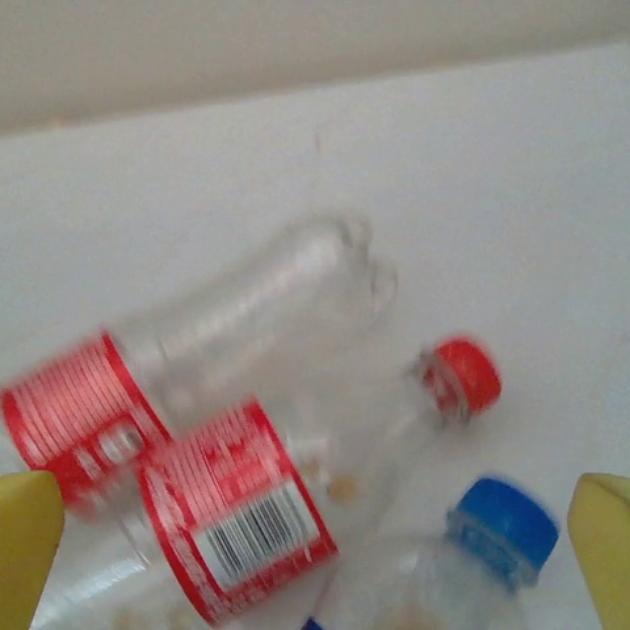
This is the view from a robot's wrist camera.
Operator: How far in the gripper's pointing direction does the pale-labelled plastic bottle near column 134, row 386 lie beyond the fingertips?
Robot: 0.088 m
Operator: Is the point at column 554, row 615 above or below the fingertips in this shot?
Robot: below
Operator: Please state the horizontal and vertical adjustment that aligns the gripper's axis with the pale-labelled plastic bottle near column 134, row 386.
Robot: left 0.066 m, down 0.037 m
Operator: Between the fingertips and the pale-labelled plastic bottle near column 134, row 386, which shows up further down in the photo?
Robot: the fingertips
